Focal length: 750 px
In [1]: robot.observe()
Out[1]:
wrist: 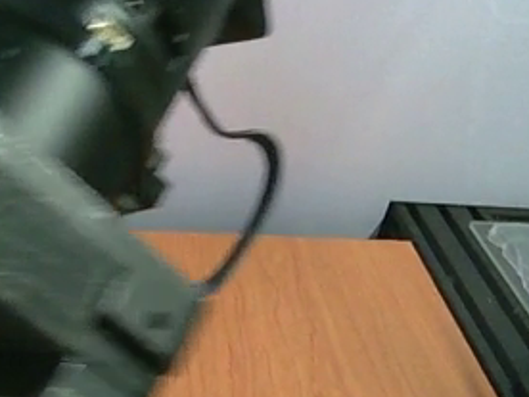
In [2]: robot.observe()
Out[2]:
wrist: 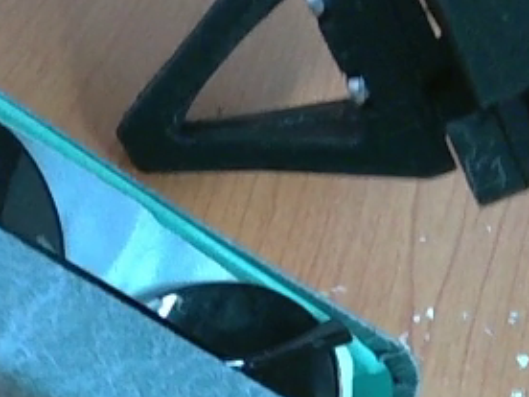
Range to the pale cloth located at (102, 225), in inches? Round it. Somewhere near 7 in.
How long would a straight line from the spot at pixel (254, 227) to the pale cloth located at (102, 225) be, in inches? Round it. About 2 in apart.
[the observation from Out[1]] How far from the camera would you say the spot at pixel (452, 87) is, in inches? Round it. Maybe 26 in.
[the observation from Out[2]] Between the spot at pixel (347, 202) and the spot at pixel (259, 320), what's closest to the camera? The spot at pixel (259, 320) is the nearer one.
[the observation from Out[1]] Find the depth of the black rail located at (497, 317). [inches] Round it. About 24 in from the camera.
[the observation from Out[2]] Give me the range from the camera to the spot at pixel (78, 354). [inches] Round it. Its depth is about 4 in.
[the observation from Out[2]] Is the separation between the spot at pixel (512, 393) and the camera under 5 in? nope
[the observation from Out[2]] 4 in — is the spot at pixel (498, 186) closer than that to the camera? nope
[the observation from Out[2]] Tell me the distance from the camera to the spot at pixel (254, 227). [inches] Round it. 8 in or so.
